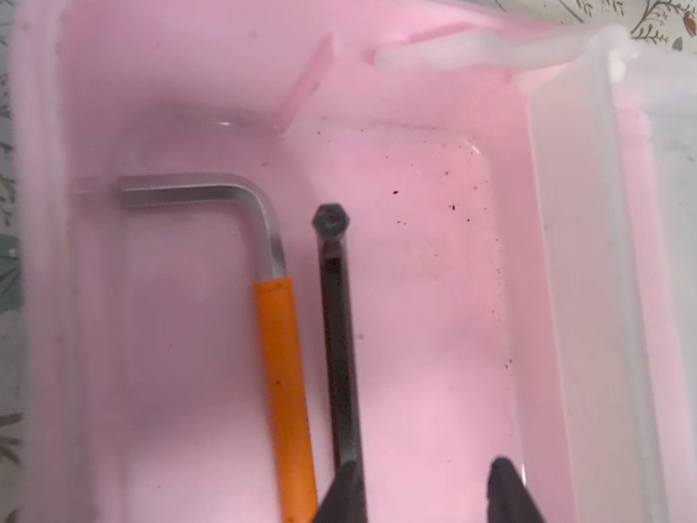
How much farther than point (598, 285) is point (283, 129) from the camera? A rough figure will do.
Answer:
7 centimetres
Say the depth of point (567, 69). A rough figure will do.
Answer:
9 centimetres
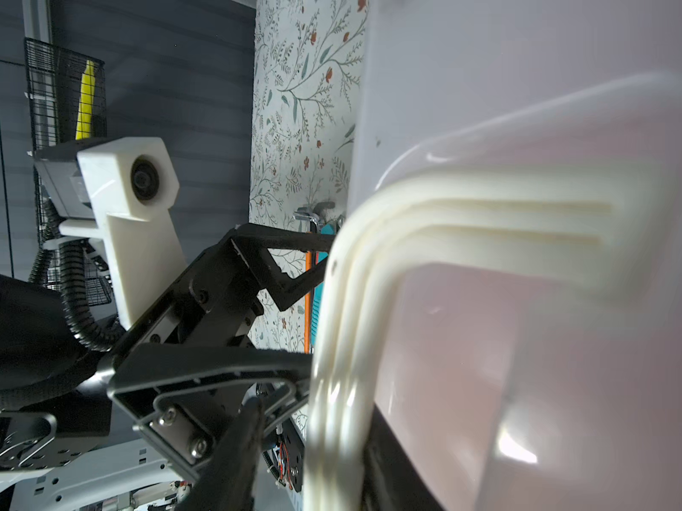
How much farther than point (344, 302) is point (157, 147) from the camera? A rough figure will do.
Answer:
5 centimetres
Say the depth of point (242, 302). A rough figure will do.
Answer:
19 centimetres
